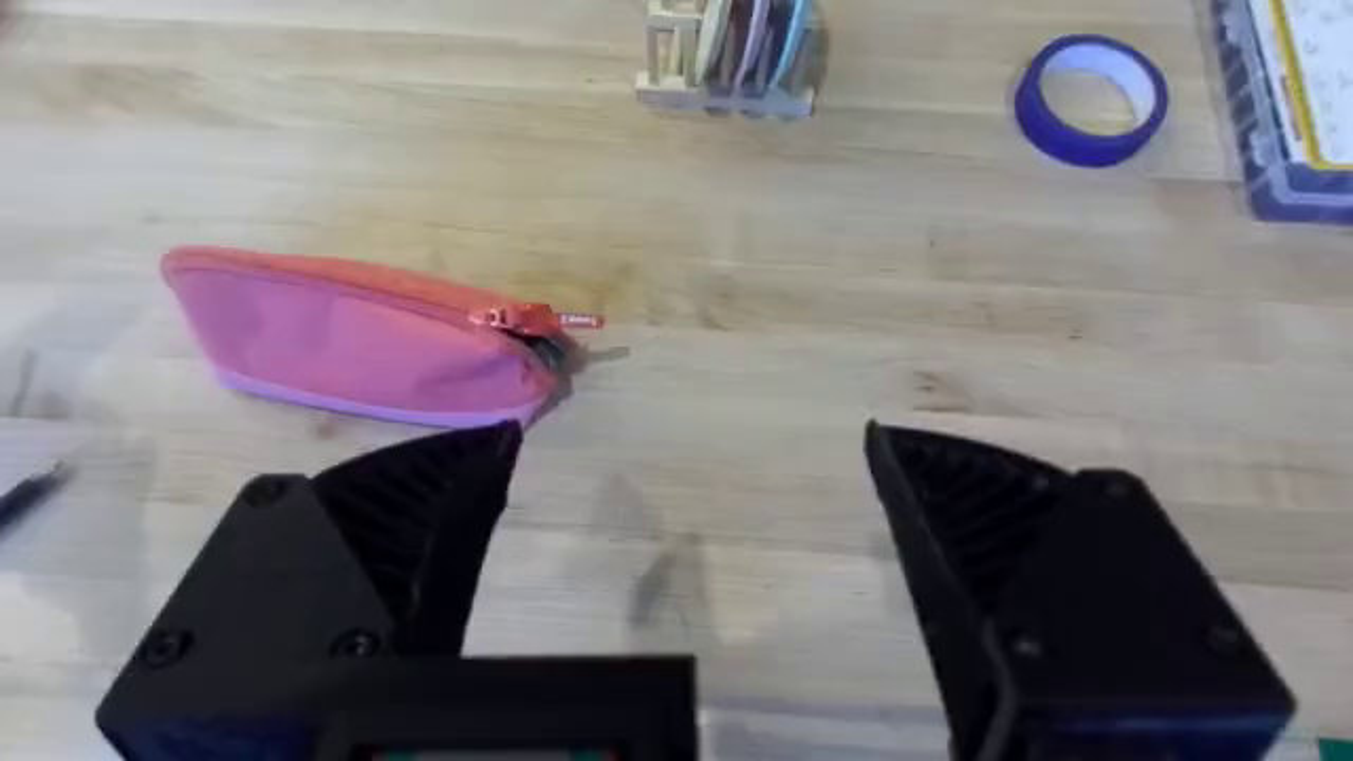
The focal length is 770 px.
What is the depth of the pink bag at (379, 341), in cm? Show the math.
True size ~ 22.0 cm
Edges: (183, 306), (563, 375)
Apparent size = sqrt((563 - 183)**2 + (375 - 306)**2) = 386 px
Distance from the camera = focal length * true size / apparent size = 770 * 22.0 / 386 = 43.9 cm
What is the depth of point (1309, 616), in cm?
43.8
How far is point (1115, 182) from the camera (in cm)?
53.7
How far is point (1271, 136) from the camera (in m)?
0.512
